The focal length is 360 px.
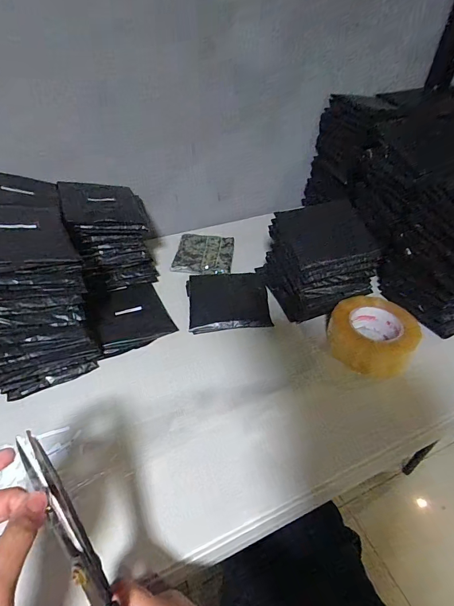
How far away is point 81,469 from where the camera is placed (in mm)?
431

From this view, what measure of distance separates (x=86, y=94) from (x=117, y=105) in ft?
0.180

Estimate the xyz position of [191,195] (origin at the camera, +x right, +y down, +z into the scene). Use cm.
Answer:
(-8.0, -24.0, 80.8)

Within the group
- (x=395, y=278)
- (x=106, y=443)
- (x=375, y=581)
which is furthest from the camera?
(x=375, y=581)

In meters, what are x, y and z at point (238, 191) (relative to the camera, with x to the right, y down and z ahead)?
(0.028, -0.263, 0.853)

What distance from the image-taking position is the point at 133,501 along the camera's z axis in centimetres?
40.8

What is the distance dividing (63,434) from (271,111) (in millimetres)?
734

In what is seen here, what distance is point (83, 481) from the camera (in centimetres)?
42.1

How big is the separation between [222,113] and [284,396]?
1.896 feet

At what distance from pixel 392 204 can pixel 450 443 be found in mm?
995

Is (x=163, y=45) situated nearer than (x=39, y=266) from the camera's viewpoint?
No

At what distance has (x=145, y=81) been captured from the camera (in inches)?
25.69

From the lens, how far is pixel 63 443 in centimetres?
45.2

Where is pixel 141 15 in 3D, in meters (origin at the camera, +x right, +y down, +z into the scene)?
(-0.141, -0.473, 0.594)

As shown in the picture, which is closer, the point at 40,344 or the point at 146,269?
the point at 40,344

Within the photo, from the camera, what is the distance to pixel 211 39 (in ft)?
2.157

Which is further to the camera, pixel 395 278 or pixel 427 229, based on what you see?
pixel 395 278

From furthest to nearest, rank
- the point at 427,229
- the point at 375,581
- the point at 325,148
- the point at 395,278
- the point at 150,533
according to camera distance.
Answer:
the point at 375,581
the point at 325,148
the point at 395,278
the point at 427,229
the point at 150,533

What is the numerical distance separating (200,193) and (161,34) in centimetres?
29.5

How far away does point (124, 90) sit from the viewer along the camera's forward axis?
0.647 m

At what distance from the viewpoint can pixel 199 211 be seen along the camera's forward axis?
833 mm

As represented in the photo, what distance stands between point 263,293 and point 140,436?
12.72 inches

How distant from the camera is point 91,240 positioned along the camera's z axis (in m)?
0.599
